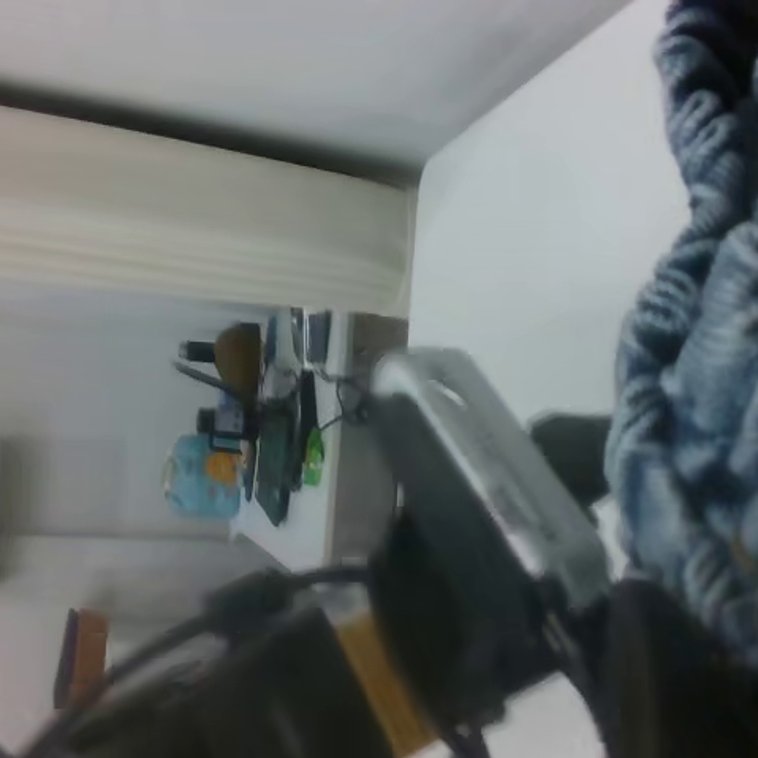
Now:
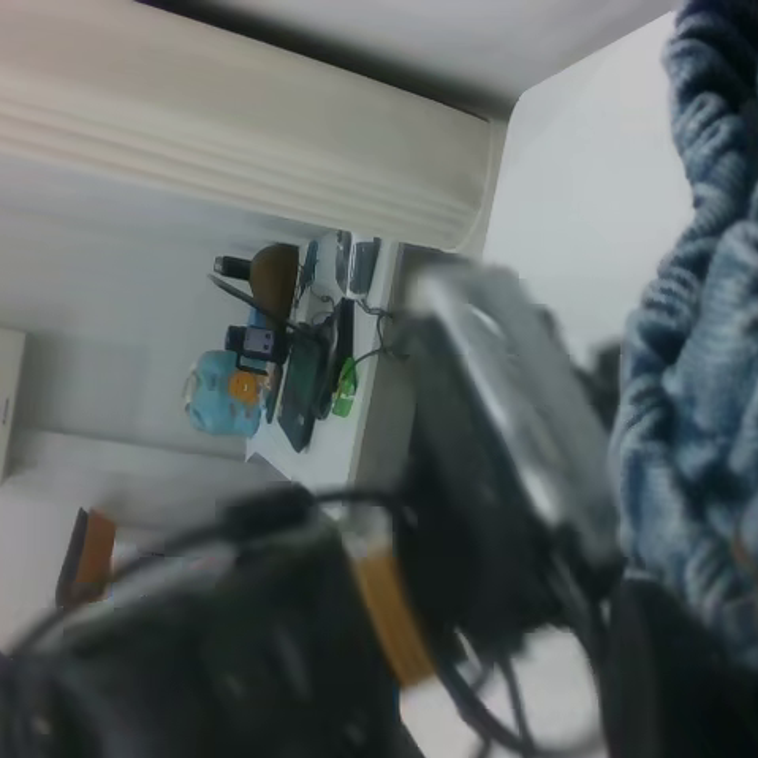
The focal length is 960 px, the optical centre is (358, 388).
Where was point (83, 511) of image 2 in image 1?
[73, 612]
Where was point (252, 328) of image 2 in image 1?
[221, 408]
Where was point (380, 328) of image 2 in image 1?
[340, 394]
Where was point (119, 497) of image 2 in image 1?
[108, 593]
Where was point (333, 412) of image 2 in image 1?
[304, 482]
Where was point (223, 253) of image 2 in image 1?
[187, 338]
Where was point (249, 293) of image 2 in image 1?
[215, 375]
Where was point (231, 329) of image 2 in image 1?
[201, 412]
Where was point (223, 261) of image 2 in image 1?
[188, 346]
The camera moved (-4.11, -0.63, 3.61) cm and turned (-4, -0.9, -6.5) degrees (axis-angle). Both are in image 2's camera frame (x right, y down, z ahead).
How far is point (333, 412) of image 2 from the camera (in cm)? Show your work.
Same point in image 1: (304, 482)
Lens distortion: small
With the camera's turn undone = (304, 482) rotated by (4, 0.9, 6.5) degrees = (313, 409)
Parallax in x = 313 - 333 = -20 px
Pixels from centre = 313 - 358 = -45 px
Depth = (focal length · move right - pixels from centre · move ahead) / parallax = (960 · (-4.11) - (-45) · 3.61) / (-20) = (-3945.6 - (-162.45)) / (-20) = -3783.15 / (-20) = 189.2 cm
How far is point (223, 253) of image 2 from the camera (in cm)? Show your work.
Same point in image 1: (187, 338)
Lens distortion: small
With the camera's turn undone = (187, 338) rotated by (4, 0.9, 6.5) degrees = (212, 252)
Parallax in x = 212 - 223 = -11 px
Pixels from centre = 212 - 358 = -146 px
Depth = (focal length · move right - pixels from centre · move ahead) / parallax = (960 · (-4.11) - (-146) · 3.61) / (-11) = (-3945.6 - (-527.06)) / (-11) = -3418.54 / (-11) = 310.8 cm
